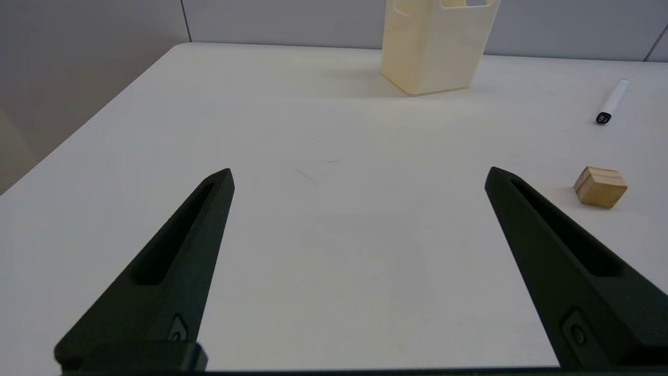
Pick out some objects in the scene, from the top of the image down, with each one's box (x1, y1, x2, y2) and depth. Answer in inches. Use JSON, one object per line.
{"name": "cream plastic bin", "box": [381, 0, 500, 95], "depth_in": 16.0}
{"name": "white marker", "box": [596, 79, 629, 124], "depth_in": 17.2}
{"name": "wooden block", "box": [574, 167, 628, 209], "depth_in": 11.2}

